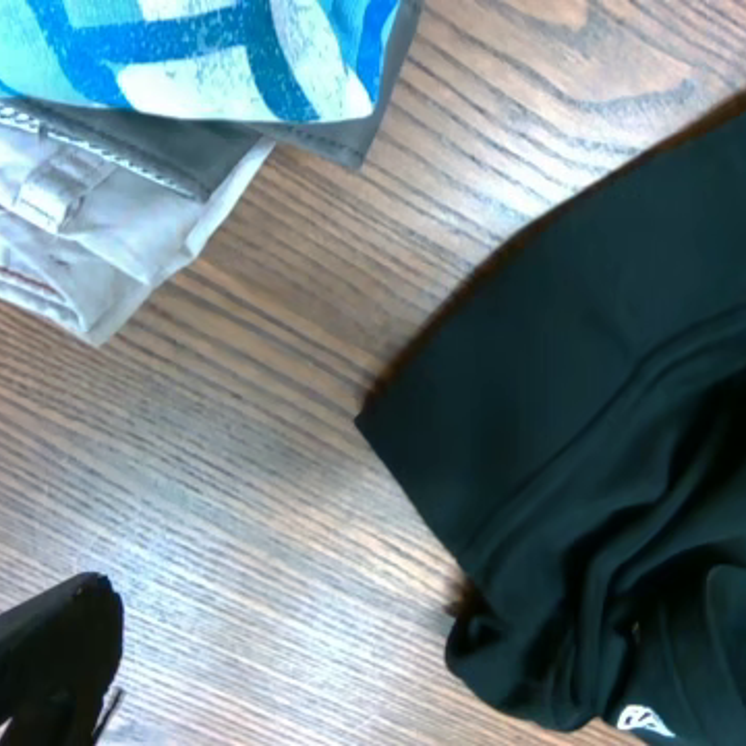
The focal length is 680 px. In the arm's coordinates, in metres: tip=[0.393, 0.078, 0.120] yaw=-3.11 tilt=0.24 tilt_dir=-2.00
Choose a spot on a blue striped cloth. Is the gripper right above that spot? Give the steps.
Blue striped cloth: at (173, 50)
Spot straight below the gripper: (399, 392)
Error right in the picture ≈ -0.041 m
Error up in the picture ≈ 0.080 m
Picture right, in the arm's axes = (cos(yaw), sin(yaw)) = (cos(-3.11), sin(-3.11)) = (-1.000, -0.032)
Picture up, in the arm's axes = (-sin(yaw), cos(yaw)) = (0.032, -1.000)
Move = error right × picture right + error up × picture up = -0.041 × (-1.000, -0.032) + 0.080 × (0.032, -1.000) = (0.044, -0.079) m
Target = tip + move = (0.393, 0.078) + (0.044, -0.079) = (0.437, -0.001) m
Length of the move = √(0.044² + (-0.079)²) = 0.090 m
Lined up (within 0.02 m)? 0.090 ≥ 0.02, so no
